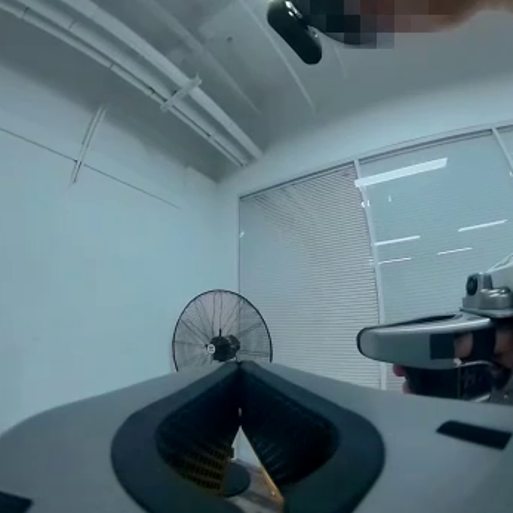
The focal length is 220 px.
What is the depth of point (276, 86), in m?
2.269
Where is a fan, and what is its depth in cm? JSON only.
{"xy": [220, 326], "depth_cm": 155.1}
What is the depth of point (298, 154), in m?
1.964
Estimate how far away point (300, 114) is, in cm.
205.4
